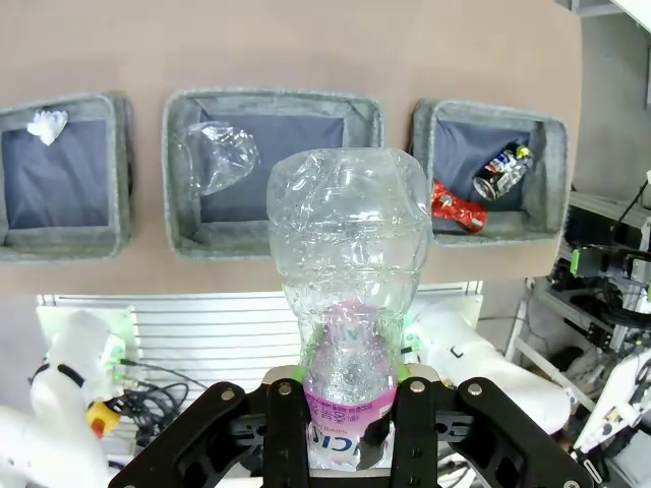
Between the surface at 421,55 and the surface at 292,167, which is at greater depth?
the surface at 421,55

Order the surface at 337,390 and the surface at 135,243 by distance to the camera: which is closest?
the surface at 337,390

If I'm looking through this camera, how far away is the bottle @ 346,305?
~11.0 cm

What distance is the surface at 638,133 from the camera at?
~189.4 cm

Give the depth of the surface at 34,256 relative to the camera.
~41.2 cm

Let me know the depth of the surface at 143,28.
~41.5 cm

